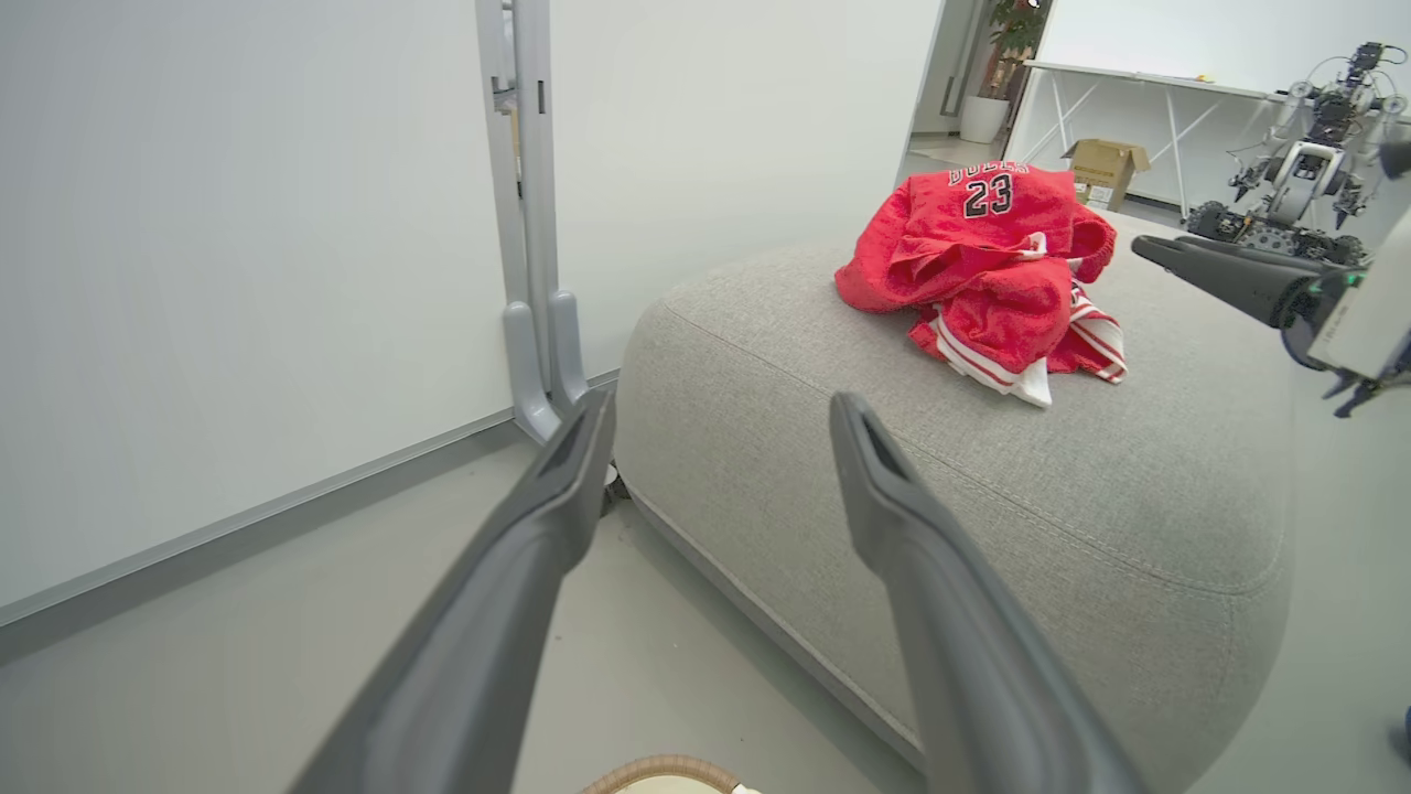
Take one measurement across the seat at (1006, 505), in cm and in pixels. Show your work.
True span ≈ 51.9 cm
Edges: (642, 505), (1289, 505)
Span in the image = 1289 - 642 = 647 px
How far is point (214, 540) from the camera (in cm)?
61.3
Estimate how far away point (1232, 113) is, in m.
2.467
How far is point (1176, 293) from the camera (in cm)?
58.9
